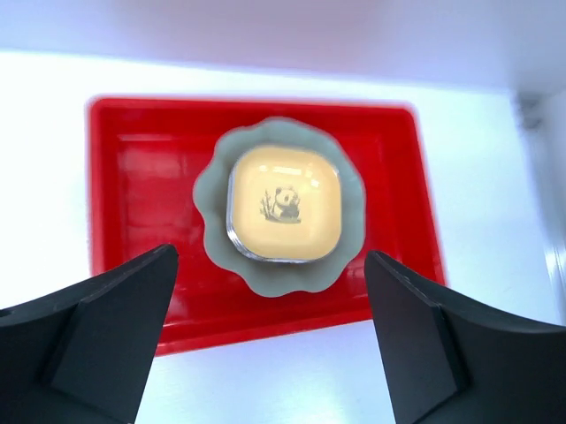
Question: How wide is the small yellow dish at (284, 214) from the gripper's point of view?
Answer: 5.8 in

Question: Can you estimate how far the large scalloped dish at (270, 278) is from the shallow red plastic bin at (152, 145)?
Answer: 9.3 in

